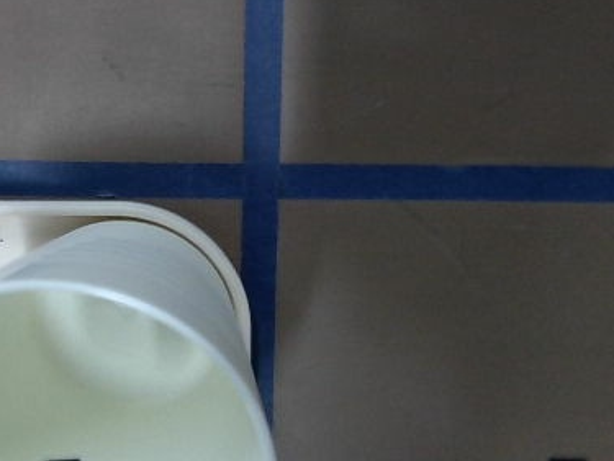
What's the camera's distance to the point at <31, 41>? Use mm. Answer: Somewhere near 190 millimetres.
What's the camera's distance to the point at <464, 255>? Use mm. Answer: Somewhere near 214 millimetres.
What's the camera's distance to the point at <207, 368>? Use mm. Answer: Somewhere near 214 millimetres.
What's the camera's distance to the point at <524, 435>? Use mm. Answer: Somewhere near 229 millimetres.
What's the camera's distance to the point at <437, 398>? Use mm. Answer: Somewhere near 224 millimetres.
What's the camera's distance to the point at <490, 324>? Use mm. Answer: Somewhere near 219 millimetres.
